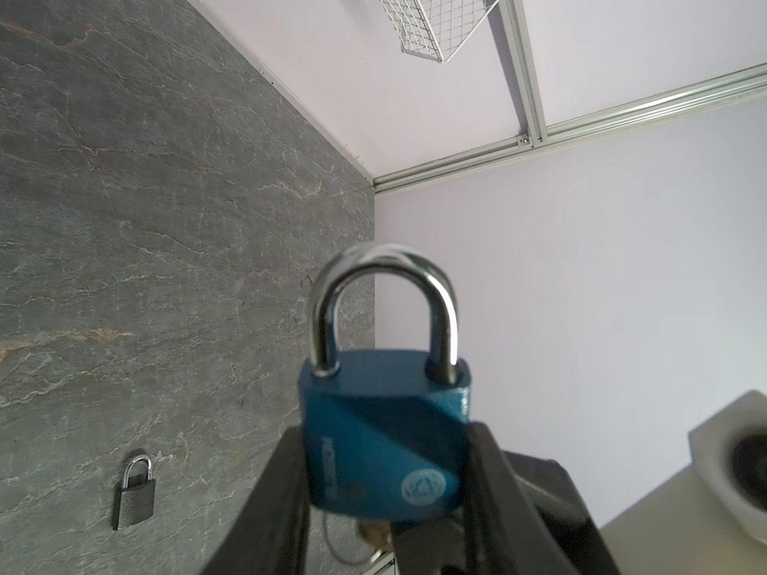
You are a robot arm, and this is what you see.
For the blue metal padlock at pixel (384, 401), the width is 3.6 cm.
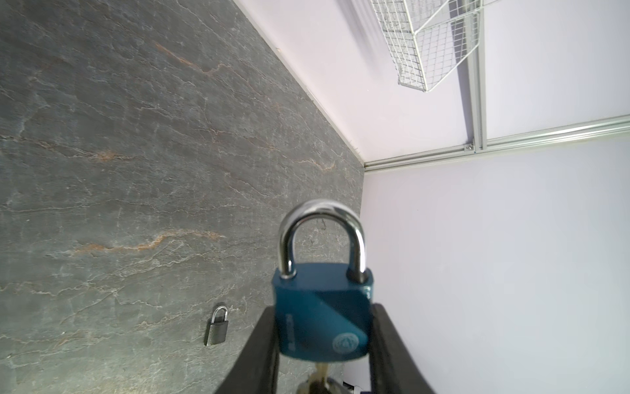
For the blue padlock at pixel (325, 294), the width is 3.7 cm.
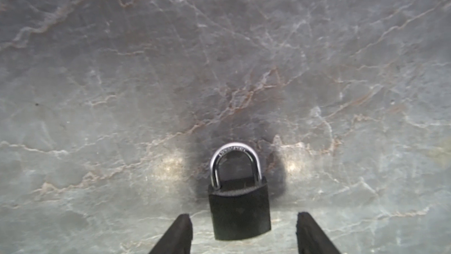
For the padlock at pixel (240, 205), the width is 3.1 cm.
